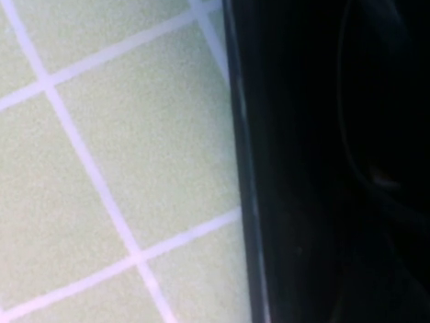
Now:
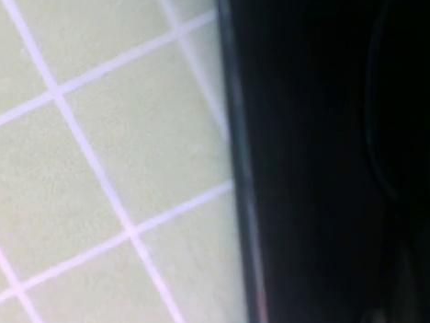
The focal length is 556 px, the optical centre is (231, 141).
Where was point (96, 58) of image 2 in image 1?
[97, 41]
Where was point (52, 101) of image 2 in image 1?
[42, 94]
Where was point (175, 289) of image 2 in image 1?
out of view
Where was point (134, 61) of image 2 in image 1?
[143, 45]
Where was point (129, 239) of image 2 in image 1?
[134, 266]
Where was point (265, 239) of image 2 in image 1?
[302, 284]
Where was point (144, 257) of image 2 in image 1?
[152, 288]
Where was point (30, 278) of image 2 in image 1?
[15, 307]
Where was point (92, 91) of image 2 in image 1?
[91, 82]
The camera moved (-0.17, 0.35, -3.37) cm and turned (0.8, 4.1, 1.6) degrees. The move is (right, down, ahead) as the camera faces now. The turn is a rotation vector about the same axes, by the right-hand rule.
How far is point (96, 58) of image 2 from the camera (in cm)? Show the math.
Same point in image 1: (97, 41)
Lens distortion: small
Corrected for the turn = (97, 41) rotated by (-0.8, -4.1, -1.6) degrees = (52, 51)
Parallax in x = 52 - 96 = -44 px
Pixels from centre = 52 - 231 = -179 px
Depth = (focal length * move right - pixels from centre * move ahead) / parallax = (556 * (-0.17) - (-179) * (-3.37)) / (-44) = (-94.52 - 603.23) / (-44) = -697.75 / (-44) = 15.9 cm
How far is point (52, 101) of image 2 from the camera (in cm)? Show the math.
Same point in image 1: (42, 94)
Lens distortion: small
Corrected for the turn = (42, 94) rotated by (-0.8, -4.1, -1.6) degrees = (-5, 107)
Parallax in x = -5 - 52 = -57 px
Pixels from centre = -5 - 231 = -236 px
Depth = (focal length * move right - pixels from centre * move ahead) / parallax = (556 * (-0.17) - (-236) * (-3.37)) / (-57) = (-94.52 - 795.32) / (-57) = -889.84 / (-57) = 15.6 cm
